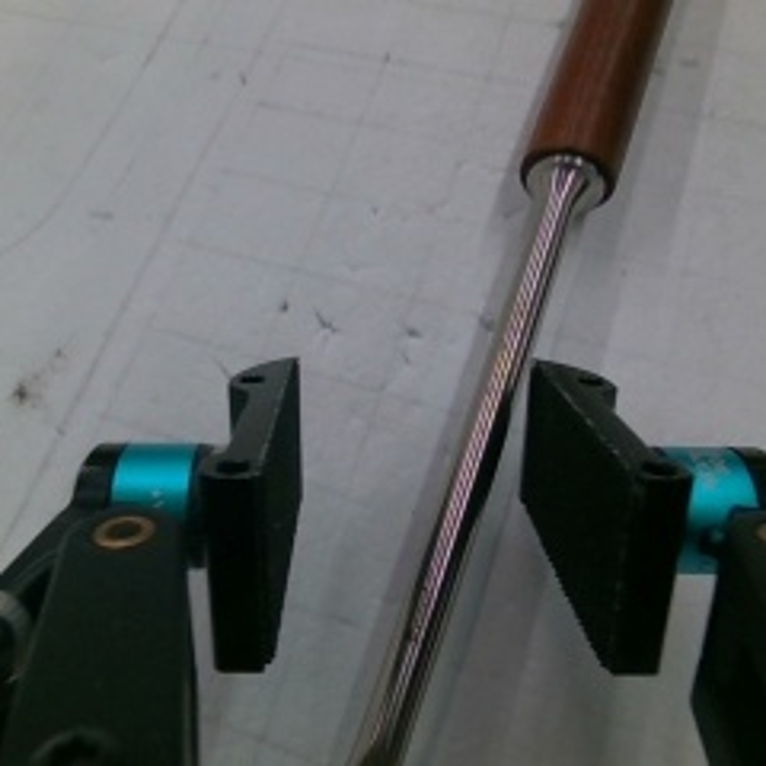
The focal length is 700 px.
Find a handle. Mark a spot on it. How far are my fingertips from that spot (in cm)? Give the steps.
Where the fingertips would meet: at (407, 429), depth ≈ 11.4 cm
Handle: at (588, 110), depth ≈ 12.2 cm
Ahead = object depth - fingertip depth = 12.2 - 11.4 = 0.8 cm
Right of the fingertips ≈ 3.3 cm
Down from the fingertips ≈ -5.6 cm
Straight-line distance = sqrt(ahead^2 + right^2 + down^2) = sqrt(0.8^2 + 3.3^2 + (-5.6)^2) = 6.5 cm
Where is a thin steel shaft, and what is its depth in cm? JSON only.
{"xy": [566, 183], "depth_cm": 11.8}
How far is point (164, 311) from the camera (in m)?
0.137
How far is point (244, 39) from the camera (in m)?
0.166
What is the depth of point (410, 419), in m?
0.123
